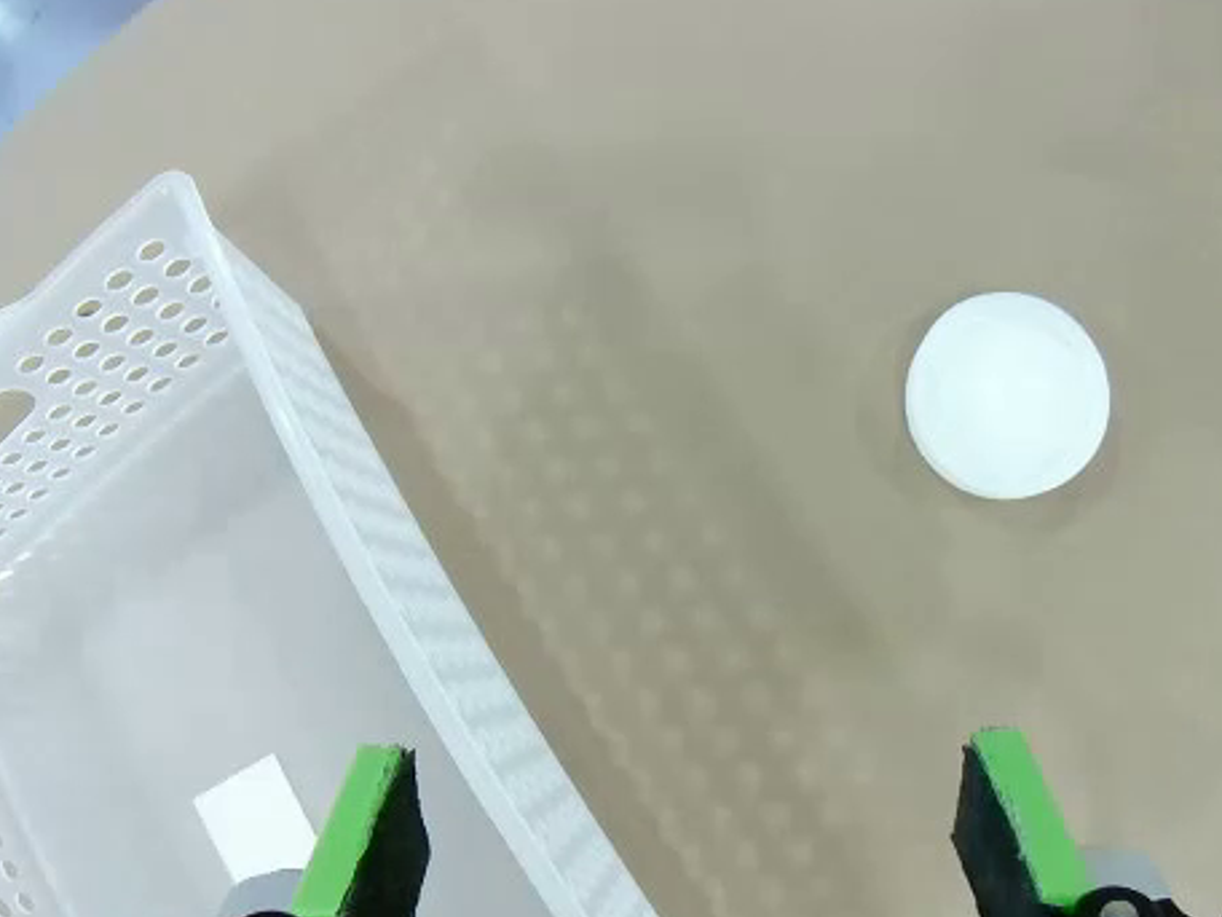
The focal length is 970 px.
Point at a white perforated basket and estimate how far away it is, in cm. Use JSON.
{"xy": [178, 583], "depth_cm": 26.8}
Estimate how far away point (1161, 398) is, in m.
0.246
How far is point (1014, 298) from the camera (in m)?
0.244
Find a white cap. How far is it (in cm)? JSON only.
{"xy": [1006, 374], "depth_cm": 24.3}
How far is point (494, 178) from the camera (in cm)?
27.4
